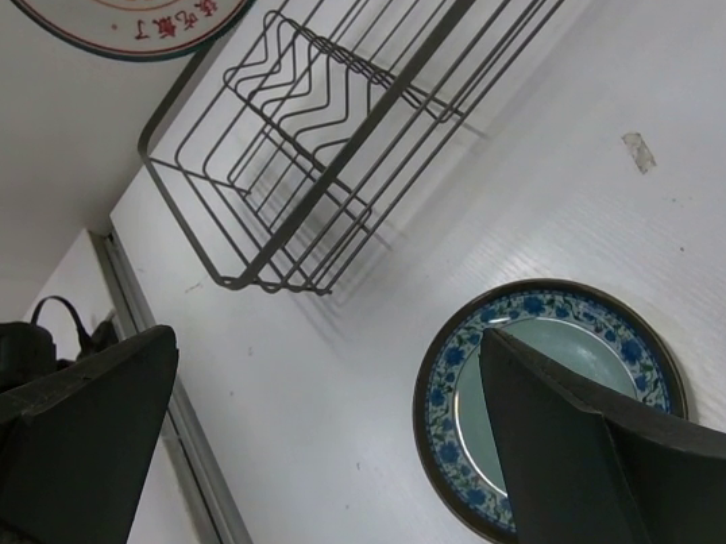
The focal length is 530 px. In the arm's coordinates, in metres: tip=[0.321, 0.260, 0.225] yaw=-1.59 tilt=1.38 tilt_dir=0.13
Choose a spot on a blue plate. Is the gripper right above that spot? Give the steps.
Blue plate: pixel (567, 320)
Spot straight below the gripper: (555, 436)
Gap right in the picture: about 0.020 m
Gap up in the picture: about 0.062 m
Picture right, in the arm's axes = (cos(yaw), sin(yaw)) = (cos(-1.59), sin(-1.59)) = (-0.019, -1.000)
Picture up, in the arm's axes = (-sin(yaw), cos(yaw)) = (1.000, -0.019)
Move = gap right * picture right + gap up * picture up = 0.020 * (-0.019, -1.000) + 0.062 * (1.000, -0.019) = (0.062, -0.021) m
New position = tip + move = (0.321, 0.260) + (0.062, -0.021) = (0.383, 0.239) m
Distance to move = sqrt(0.062^2 + (-0.021)^2) = 0.065 m
Lined up (within 0.02 m)? 0.065 >= 0.02, so no
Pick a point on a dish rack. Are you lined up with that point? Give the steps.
Dish rack: pixel (324, 124)
Spot straight below the gripper: (555, 436)
Gap right in the picture: about -0.166 m
Gap up in the picture: about 0.305 m
Picture right, in the arm's axes = (cos(yaw), sin(yaw)) = (cos(-1.59), sin(-1.59)) = (-0.019, -1.000)
Picture up, in the arm's axes = (-sin(yaw), cos(yaw)) = (1.000, -0.019)
Move = gap right * picture right + gap up * picture up = -0.166 * (-0.019, -1.000) + 0.305 * (1.000, -0.019) = (0.308, 0.160) m
New position = tip + move = (0.321, 0.260) + (0.308, 0.160) = (0.629, 0.420) m
Distance to move = sqrt(0.308^2 + 0.160^2) = 0.347 m
Lined up (within 0.02 m)? 0.347 >= 0.02, so no
